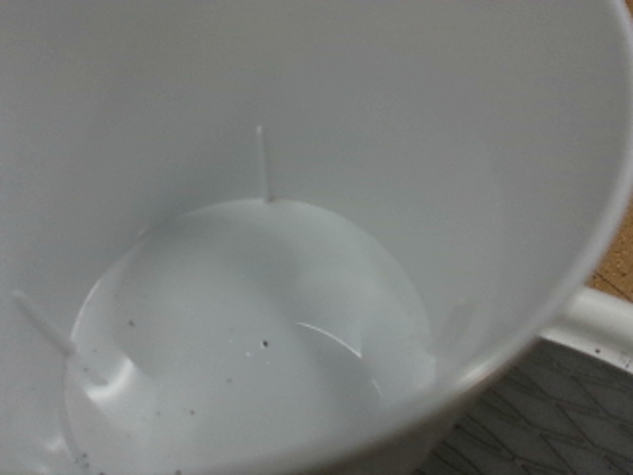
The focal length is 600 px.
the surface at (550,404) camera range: 16.7 centimetres
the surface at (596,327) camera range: 17.2 centimetres
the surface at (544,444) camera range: 16.1 centimetres
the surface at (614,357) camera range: 17.2 centimetres
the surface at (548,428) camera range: 16.3 centimetres
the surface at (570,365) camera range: 17.3 centimetres
